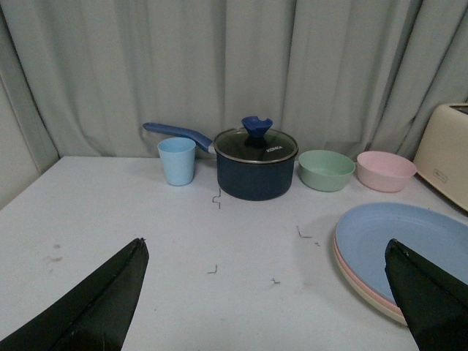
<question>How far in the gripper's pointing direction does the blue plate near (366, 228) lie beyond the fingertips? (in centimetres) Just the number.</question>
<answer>29.8</answer>
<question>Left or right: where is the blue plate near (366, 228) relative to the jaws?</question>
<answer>right</answer>
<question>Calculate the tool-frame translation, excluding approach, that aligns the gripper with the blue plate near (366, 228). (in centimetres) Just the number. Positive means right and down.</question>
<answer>[21.1, 24.0]</answer>
